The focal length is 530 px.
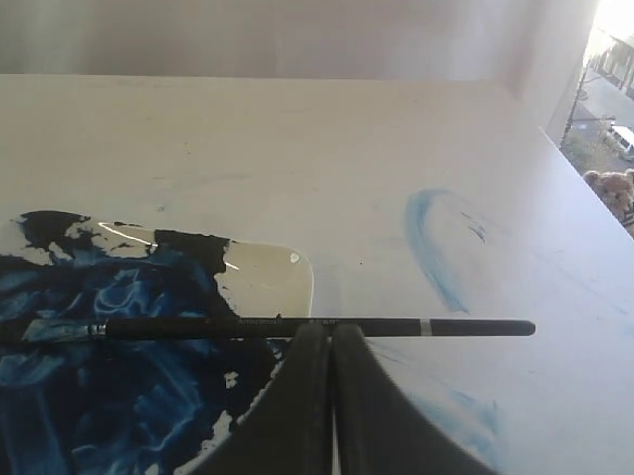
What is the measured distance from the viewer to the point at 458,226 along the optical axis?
0.440 meters

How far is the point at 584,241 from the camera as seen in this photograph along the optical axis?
0.425 meters

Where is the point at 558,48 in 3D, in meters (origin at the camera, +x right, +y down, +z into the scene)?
(0.338, -0.265, 0.748)

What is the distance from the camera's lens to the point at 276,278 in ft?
1.188

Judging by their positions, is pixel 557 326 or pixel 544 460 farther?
pixel 557 326

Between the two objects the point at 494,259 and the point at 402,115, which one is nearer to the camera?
the point at 494,259

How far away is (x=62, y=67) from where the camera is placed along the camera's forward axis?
783 millimetres

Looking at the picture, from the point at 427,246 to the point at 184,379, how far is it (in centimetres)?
20.9

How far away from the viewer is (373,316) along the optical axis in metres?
0.356

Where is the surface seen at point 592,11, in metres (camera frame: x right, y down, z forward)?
(0.370, -0.304, 0.718)

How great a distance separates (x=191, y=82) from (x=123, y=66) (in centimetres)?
15.0

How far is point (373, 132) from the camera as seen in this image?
1.920 ft

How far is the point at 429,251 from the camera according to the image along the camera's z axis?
41.3 centimetres

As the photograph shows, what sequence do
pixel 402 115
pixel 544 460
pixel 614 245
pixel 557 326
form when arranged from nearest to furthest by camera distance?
pixel 544 460
pixel 557 326
pixel 614 245
pixel 402 115

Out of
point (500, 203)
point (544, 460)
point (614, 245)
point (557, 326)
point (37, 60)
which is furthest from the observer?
point (37, 60)

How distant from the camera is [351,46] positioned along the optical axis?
29.74 inches

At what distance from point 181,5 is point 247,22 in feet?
0.298

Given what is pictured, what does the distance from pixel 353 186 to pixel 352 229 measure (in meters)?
0.070

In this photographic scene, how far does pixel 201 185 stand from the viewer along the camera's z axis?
1.604 ft

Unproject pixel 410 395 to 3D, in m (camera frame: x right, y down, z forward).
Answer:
(0.053, 0.089, 0.306)

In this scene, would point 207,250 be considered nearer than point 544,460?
No

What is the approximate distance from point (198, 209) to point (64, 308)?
0.462 ft

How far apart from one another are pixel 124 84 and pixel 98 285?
0.403m
